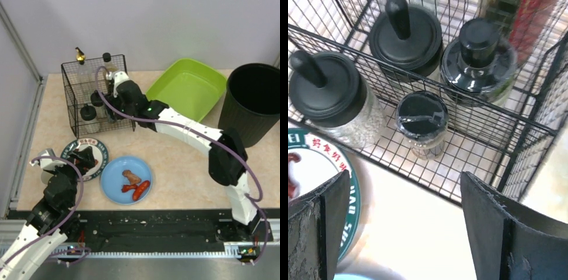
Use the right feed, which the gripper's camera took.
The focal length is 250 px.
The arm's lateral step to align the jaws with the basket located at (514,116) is 2.9 inches right.
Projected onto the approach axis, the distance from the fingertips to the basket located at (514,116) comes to 1.7 inches.
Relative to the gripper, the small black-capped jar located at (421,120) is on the right.
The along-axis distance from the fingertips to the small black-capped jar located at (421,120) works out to 2.2 inches.
